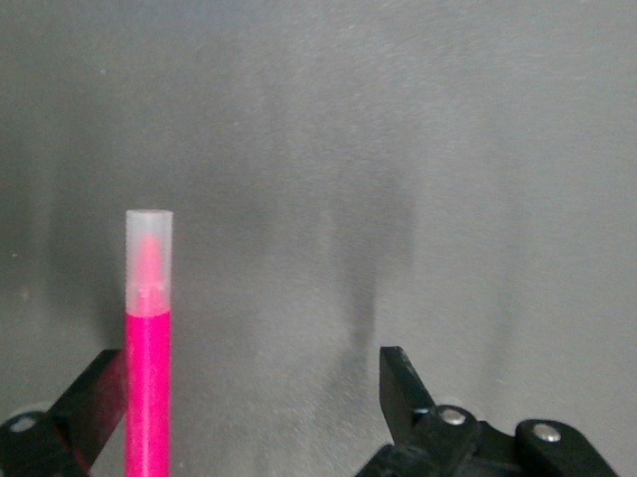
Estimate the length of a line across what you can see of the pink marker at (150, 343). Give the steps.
True size ≈ 1.5 cm
Opposite edges: (125, 343), (170, 343)
Size in the image = 170 - 125 = 45 px
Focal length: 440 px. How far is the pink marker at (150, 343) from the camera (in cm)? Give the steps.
Depth = focal length · true size / size in the image = 440 · 1.5 / 45 = 14.7 cm
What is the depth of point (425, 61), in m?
0.156
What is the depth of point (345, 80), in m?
0.155
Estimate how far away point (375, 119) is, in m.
0.157
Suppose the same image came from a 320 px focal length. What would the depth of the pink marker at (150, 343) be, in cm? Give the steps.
Depth = focal length · true size / size in the image = 320 · 1.5 / 45 = 10.7 cm
